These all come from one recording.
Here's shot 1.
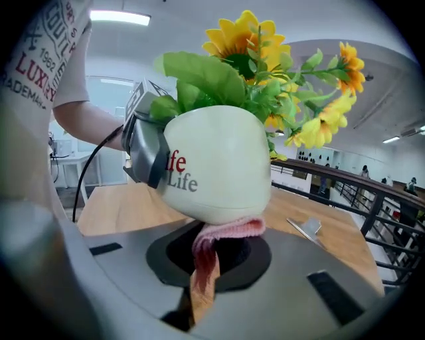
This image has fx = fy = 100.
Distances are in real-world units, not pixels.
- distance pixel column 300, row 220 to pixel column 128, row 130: 22.0 inches
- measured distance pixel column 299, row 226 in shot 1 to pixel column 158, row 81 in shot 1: 124.9 inches
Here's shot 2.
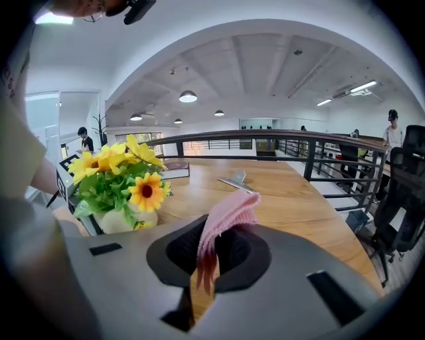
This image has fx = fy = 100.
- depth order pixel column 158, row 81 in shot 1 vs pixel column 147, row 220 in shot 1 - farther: pixel column 158, row 81 in shot 1
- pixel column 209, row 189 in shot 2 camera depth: 14.2 inches
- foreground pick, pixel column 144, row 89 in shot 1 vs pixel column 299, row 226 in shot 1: pixel column 144, row 89 in shot 1
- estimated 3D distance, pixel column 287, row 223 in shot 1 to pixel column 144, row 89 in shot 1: 20.1 inches
